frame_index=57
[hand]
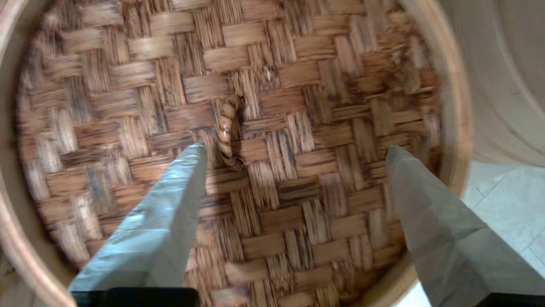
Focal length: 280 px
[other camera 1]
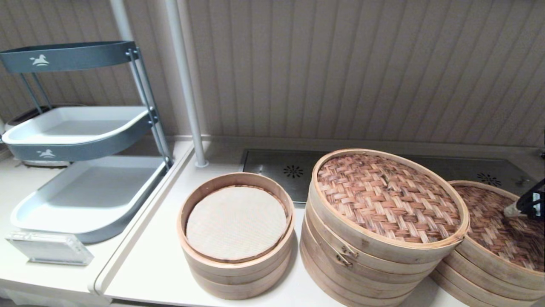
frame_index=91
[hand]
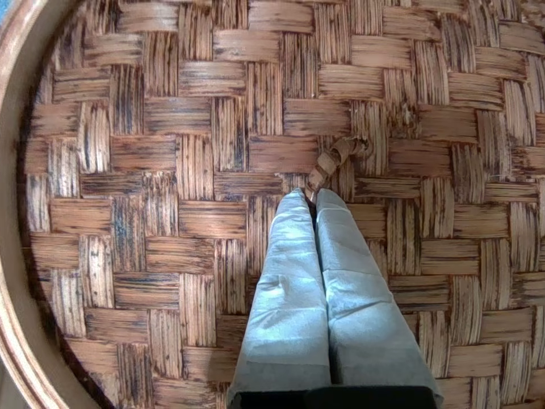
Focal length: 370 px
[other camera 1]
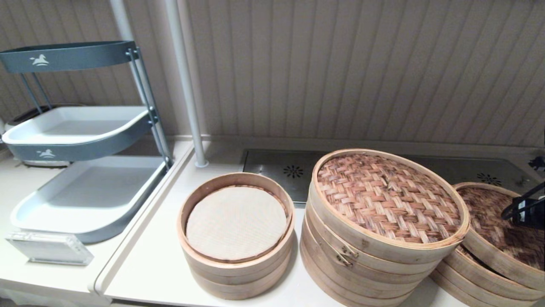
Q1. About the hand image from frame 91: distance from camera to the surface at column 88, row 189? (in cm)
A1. Around 14.3 centimetres.

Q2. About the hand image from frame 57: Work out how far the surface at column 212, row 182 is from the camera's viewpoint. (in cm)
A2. Looks like 15.7 centimetres.

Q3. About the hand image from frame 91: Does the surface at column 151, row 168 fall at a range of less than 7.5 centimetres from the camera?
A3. nope

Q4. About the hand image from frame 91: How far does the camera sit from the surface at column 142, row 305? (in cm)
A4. 14.7 centimetres.

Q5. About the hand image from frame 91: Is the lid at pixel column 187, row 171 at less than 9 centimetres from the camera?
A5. nope

